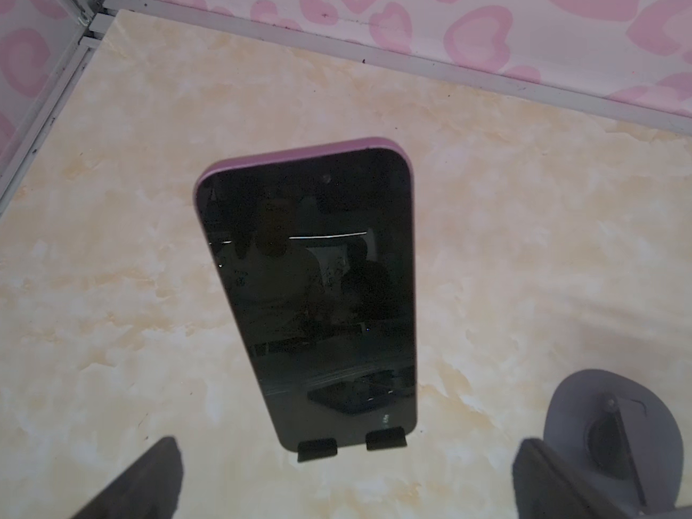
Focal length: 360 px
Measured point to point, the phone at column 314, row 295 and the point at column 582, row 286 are 21.9 centimeters apart.
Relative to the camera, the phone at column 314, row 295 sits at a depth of 13.5 centimeters.
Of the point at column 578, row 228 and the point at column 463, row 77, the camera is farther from the point at column 463, row 77.
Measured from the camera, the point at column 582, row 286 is 25.6 centimeters away.
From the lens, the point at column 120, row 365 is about 25.9 centimeters away.
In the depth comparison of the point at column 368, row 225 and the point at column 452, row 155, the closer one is the point at column 368, row 225.
